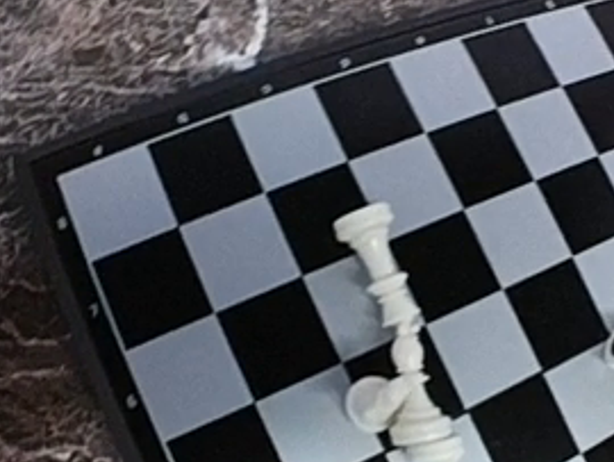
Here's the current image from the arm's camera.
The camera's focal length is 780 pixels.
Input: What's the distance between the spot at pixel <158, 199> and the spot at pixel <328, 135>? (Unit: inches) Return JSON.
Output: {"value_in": 2.5}
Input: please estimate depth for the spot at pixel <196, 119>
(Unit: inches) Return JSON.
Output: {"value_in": 10.7}
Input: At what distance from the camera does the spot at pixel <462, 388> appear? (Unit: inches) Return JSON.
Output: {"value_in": 10.1}
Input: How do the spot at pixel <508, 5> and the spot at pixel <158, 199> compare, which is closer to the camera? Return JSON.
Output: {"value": "spot at pixel <158, 199>"}
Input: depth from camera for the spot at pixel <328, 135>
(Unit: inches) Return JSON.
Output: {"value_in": 10.9}
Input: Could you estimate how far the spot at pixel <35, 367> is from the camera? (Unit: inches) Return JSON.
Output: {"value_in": 10.1}
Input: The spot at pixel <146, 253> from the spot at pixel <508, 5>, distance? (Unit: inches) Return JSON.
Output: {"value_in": 6.8}
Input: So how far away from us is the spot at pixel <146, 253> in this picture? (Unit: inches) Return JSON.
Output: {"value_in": 10.1}
